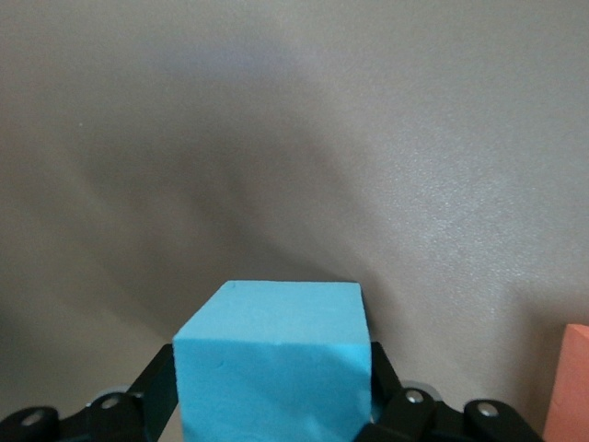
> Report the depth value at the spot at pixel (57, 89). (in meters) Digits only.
0.158
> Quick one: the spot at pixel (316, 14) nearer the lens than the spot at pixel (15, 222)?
yep
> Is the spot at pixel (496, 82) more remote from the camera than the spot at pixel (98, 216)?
nope
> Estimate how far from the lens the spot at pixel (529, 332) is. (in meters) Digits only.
0.151
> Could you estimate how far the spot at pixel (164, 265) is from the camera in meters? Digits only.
0.164
